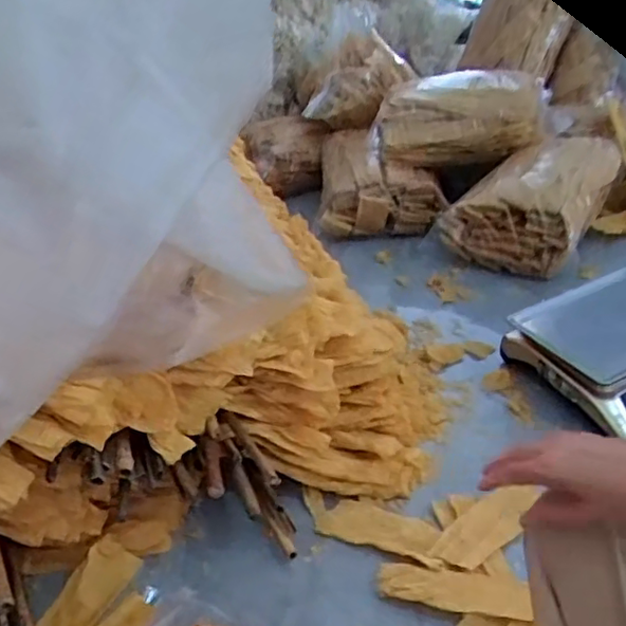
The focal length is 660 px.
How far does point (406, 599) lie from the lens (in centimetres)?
89.9

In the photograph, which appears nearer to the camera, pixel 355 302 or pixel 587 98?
pixel 355 302

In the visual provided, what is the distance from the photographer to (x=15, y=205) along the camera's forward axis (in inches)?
23.32

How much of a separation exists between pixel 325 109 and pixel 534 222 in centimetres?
70.1

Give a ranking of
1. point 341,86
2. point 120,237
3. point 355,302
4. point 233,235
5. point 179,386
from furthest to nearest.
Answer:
point 341,86 > point 355,302 > point 179,386 > point 233,235 > point 120,237

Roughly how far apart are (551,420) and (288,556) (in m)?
0.510

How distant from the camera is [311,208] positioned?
213.4 cm

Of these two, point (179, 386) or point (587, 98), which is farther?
point (587, 98)

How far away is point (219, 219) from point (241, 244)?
4.1cm

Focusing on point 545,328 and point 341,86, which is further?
point 341,86

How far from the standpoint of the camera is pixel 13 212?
1.938ft

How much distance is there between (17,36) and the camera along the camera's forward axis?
0.622 metres

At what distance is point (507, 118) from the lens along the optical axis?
157.4 centimetres

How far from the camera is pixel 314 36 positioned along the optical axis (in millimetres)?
2204

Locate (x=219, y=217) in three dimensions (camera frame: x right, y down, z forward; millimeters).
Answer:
(-105, -107, 741)

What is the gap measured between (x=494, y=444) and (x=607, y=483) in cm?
68.0

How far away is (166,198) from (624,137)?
4.390 ft

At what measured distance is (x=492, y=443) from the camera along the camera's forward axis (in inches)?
45.41

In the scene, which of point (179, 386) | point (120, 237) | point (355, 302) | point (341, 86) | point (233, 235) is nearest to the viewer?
point (120, 237)

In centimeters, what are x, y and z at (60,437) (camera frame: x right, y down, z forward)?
(-27.2, 13.4, 71.5)

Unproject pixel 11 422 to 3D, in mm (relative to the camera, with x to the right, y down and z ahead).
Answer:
(-258, 93, 566)

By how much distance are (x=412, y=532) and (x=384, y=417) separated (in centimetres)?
18.6

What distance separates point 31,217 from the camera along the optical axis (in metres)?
0.605
